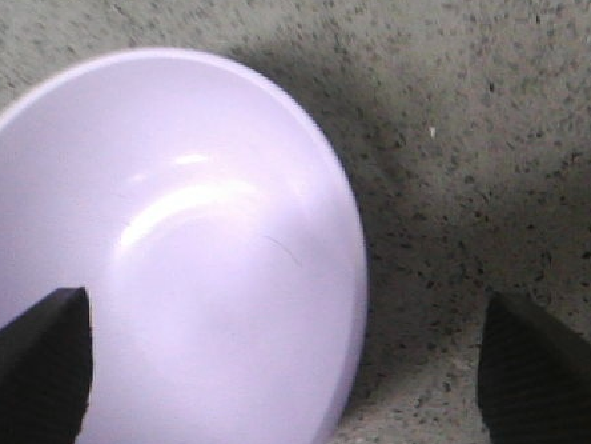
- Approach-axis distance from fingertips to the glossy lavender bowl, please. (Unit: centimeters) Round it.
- 9 cm
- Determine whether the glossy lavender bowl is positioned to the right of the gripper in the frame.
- No
